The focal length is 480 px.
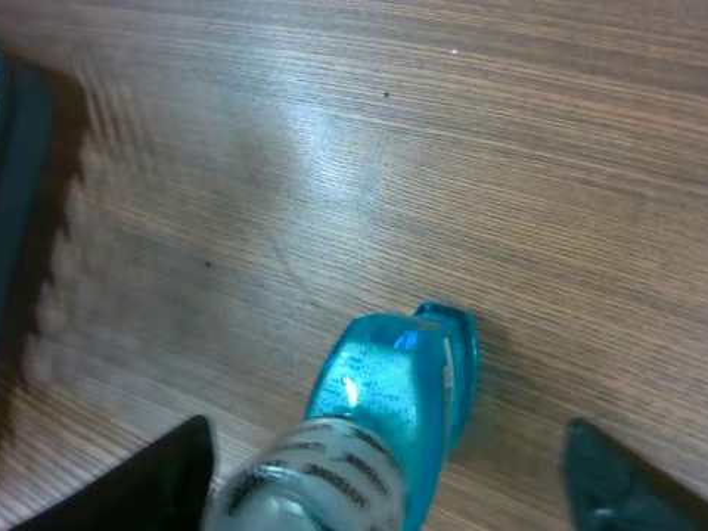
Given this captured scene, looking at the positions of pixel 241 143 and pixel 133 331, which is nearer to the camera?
pixel 241 143

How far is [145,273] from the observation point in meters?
0.311

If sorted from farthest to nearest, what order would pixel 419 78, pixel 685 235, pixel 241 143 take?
pixel 241 143, pixel 419 78, pixel 685 235

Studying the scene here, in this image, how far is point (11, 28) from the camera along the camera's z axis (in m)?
0.357

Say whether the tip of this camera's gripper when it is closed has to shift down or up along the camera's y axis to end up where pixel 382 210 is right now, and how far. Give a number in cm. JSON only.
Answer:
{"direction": "up", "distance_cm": 6.5}

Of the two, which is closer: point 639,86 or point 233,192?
point 639,86

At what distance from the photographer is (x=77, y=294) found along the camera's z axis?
0.328m

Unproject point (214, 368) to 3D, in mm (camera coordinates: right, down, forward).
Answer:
(-82, 61, 292)

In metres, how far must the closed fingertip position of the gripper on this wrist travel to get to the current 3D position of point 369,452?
0.008

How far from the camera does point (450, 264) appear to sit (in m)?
0.247

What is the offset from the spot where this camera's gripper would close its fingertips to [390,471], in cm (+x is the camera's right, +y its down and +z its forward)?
(0.1, 0.9, 0.7)

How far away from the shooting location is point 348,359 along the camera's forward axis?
12.2 cm

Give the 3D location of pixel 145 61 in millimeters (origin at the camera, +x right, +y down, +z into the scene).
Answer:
(-134, -132, 316)

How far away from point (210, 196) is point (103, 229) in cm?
8.2

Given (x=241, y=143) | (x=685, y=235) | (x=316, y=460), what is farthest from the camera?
(x=241, y=143)

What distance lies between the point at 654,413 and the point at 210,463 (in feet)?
0.682

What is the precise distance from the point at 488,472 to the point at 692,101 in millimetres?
205

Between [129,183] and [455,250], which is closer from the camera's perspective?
[455,250]

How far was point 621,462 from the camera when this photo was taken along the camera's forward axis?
0.228 feet

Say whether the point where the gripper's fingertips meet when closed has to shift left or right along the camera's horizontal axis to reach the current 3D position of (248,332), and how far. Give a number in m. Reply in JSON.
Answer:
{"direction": "left", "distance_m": 0.068}

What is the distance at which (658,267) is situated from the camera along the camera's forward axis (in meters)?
0.214

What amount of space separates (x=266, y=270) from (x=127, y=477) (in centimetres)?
21.5

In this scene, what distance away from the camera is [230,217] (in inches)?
11.46

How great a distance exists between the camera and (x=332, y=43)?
0.897 ft

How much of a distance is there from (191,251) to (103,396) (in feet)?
0.369

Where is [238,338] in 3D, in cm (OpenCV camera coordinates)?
(-6.7, 4.3, 28.7)

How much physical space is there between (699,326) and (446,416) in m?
0.155
